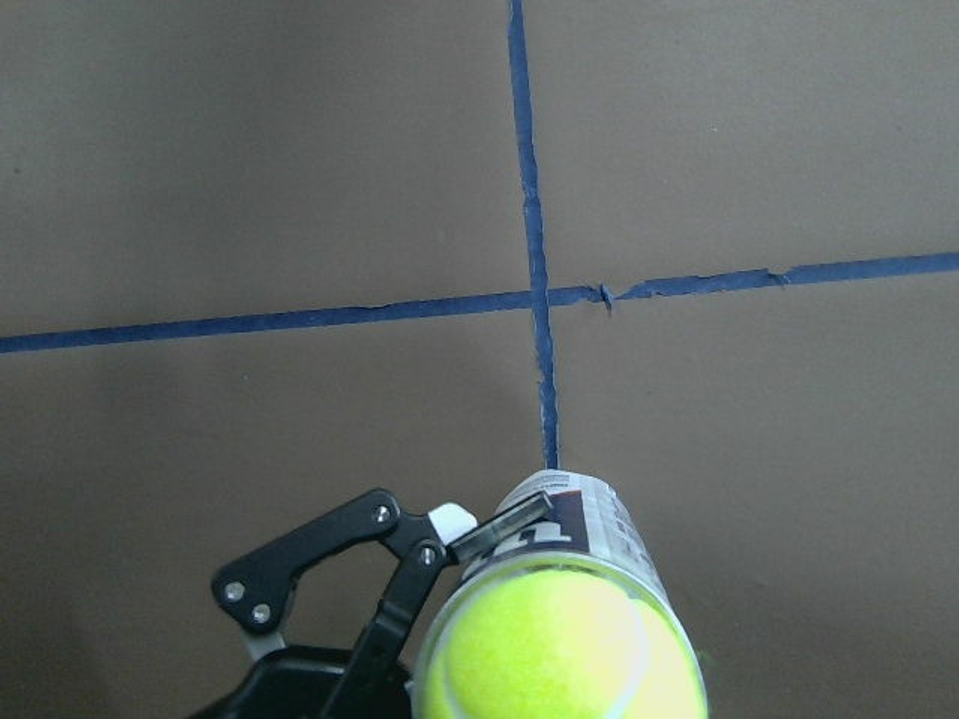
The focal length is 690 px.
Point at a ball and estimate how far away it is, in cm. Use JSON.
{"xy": [547, 643], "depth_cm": 15.5}
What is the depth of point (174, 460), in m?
0.42
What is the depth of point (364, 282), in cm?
40.8
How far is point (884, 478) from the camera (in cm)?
37.0
